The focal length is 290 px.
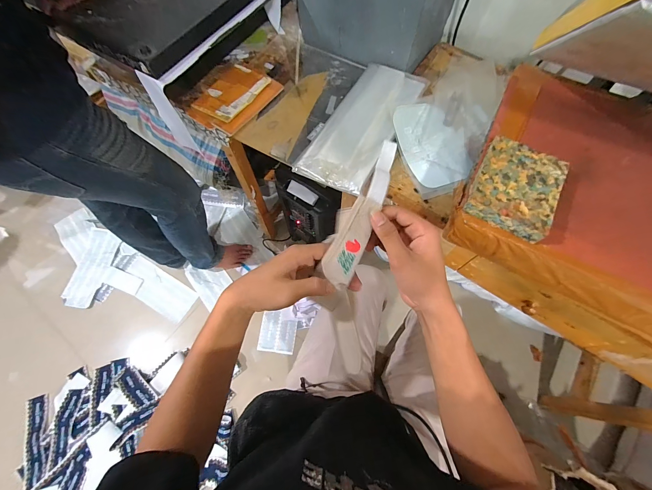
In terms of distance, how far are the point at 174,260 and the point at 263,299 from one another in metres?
1.09

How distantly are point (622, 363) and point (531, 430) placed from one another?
676 mm

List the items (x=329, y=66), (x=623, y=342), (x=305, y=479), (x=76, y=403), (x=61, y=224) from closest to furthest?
1. (x=305, y=479)
2. (x=623, y=342)
3. (x=329, y=66)
4. (x=76, y=403)
5. (x=61, y=224)

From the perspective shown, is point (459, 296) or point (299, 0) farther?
point (459, 296)

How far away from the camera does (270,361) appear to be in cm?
115.9

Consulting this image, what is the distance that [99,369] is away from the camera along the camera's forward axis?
116.6cm

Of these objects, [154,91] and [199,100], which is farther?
[199,100]

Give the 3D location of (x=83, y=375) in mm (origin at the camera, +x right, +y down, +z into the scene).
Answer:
(-959, 515, 1140)

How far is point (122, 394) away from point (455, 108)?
4.690 feet

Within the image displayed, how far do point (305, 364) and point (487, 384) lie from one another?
1.183ft

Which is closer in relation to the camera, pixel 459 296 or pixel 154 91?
pixel 154 91

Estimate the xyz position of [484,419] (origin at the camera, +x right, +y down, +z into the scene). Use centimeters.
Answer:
(18.0, 19.8, 32.5)

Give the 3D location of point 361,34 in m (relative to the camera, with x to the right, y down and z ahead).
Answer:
(0.087, -0.505, 0.691)

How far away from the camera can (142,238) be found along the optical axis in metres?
1.09

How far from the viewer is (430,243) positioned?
0.32 metres

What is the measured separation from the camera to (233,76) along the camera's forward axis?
0.69 metres

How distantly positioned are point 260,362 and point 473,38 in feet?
4.18

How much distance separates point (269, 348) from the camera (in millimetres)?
1171

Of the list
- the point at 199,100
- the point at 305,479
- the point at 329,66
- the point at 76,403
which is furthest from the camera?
the point at 76,403

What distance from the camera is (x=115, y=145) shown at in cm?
65.2

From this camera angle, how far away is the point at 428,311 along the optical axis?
32.8 centimetres

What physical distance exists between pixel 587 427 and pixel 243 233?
1570 millimetres

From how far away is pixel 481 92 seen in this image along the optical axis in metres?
0.69
